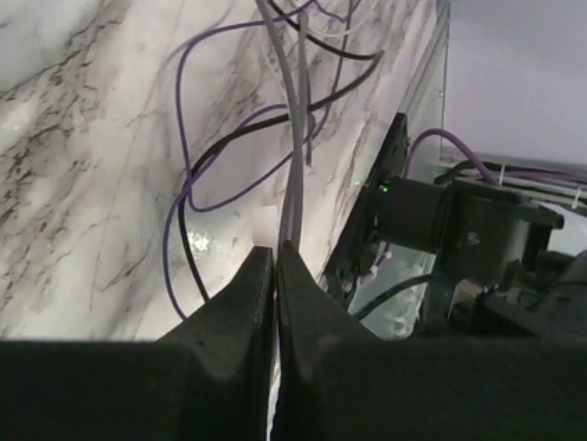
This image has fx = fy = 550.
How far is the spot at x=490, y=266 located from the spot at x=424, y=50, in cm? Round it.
Measured in 3D, the distance from the spot at x=490, y=266 to the spot at x=424, y=50 is 26 cm.
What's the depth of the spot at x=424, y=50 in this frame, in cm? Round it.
From where the picture was taken, the spot at x=424, y=50 is about 58 cm away.
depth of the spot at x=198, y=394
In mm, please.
Relative to the camera, the spot at x=198, y=394 sits at a depth of 41 mm.
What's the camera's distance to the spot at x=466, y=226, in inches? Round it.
The spot at x=466, y=226 has a depth from the camera of 17 in.
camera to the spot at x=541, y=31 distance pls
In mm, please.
The z-distance from the camera to the spot at x=541, y=31 is 637 mm.
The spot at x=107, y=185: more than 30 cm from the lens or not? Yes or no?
No
